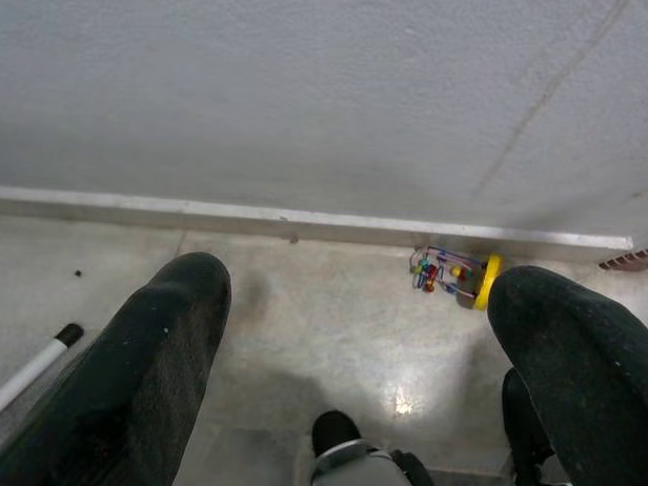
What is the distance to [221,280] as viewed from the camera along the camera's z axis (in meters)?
0.10

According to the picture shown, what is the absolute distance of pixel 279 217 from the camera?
64.4 centimetres

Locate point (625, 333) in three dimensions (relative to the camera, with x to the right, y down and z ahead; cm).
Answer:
(4.8, 1.4, 6.6)

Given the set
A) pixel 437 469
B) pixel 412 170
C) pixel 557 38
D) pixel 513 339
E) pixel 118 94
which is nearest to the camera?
pixel 513 339

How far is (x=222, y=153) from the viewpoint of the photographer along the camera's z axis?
0.46 m

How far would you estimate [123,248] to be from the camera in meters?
0.72

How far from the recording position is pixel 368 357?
0.67m

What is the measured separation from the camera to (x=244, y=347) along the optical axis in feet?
2.21

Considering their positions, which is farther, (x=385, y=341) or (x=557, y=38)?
(x=385, y=341)

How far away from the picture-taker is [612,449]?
6.4 centimetres

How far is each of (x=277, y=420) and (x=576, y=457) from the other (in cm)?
62.6

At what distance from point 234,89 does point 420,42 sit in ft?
0.50

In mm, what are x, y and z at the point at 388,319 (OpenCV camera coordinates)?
(104, 122, 682)

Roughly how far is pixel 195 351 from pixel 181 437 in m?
0.01

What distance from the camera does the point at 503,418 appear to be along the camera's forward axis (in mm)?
638

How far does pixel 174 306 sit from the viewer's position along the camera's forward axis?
0.244ft

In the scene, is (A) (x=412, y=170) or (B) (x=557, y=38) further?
(A) (x=412, y=170)

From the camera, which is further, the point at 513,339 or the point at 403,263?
the point at 403,263

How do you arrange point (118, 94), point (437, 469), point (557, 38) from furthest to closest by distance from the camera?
point (437, 469) > point (118, 94) > point (557, 38)

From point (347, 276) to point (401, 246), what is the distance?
0.335ft

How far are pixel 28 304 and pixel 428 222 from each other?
657 millimetres

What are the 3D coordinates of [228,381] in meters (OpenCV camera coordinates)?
(-0.146, 0.213, 0.661)

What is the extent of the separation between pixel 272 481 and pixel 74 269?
1.534ft
